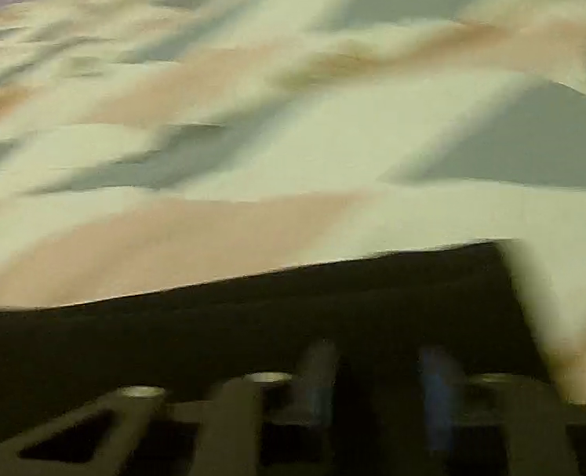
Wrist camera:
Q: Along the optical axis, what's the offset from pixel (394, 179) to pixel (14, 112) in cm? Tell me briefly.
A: Pixel (14, 112) is more remote from the camera than pixel (394, 179) by 30.1 cm.
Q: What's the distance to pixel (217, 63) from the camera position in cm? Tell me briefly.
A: Relative to the camera, pixel (217, 63) sits at a depth of 51.6 cm.
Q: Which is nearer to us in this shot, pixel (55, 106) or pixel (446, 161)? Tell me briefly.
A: Between pixel (55, 106) and pixel (446, 161), the one more in the foreground is pixel (446, 161).
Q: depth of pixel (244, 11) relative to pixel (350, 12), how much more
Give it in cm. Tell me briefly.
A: Seen from the camera, pixel (244, 11) lies further off than pixel (350, 12) by about 9.8 cm.
